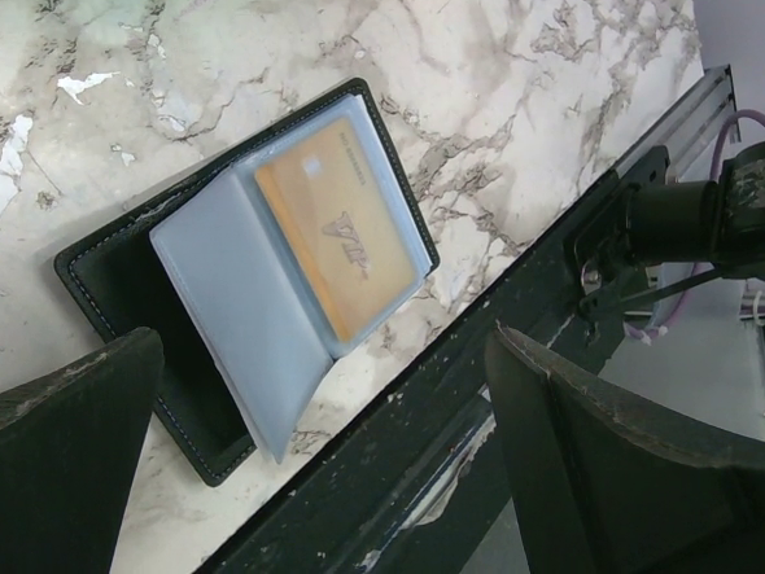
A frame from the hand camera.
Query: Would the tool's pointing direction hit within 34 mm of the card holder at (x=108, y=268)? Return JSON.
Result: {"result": false}
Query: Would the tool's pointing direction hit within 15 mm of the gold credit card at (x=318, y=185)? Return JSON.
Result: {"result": false}
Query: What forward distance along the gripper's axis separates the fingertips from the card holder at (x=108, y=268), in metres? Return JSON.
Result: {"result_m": 0.038}
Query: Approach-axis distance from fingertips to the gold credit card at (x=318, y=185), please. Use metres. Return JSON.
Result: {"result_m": 0.097}
